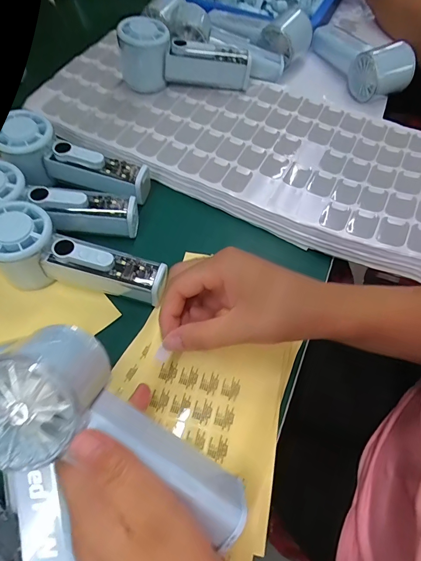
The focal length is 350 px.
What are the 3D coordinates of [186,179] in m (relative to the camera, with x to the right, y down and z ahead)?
(-0.025, -0.106, 0.367)

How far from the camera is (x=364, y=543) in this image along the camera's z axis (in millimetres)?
322

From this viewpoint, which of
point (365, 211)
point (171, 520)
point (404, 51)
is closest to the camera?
point (171, 520)

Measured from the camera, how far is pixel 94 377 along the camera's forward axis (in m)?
0.192

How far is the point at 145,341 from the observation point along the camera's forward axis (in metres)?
0.297

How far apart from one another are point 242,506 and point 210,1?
2.256ft

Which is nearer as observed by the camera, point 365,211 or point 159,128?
point 365,211

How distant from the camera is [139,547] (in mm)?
146

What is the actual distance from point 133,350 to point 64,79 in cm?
36.4

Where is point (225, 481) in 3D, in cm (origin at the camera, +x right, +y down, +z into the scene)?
(0.8, 11.0, 19.1)

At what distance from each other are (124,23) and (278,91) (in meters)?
0.196

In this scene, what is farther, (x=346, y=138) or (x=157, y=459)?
(x=346, y=138)

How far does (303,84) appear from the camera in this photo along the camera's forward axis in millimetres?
516

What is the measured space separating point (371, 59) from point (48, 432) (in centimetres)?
50.6

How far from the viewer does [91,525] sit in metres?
0.159

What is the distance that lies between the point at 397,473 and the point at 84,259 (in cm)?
33.2

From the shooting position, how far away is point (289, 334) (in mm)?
230

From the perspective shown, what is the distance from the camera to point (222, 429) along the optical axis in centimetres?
25.6

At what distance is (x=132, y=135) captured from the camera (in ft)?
1.298

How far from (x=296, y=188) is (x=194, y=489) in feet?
0.946

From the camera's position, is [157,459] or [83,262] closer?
[157,459]

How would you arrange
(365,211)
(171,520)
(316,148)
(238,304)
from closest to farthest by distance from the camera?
(171,520)
(238,304)
(365,211)
(316,148)

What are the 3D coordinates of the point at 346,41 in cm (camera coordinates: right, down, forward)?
(18.3, -32.2, 46.9)
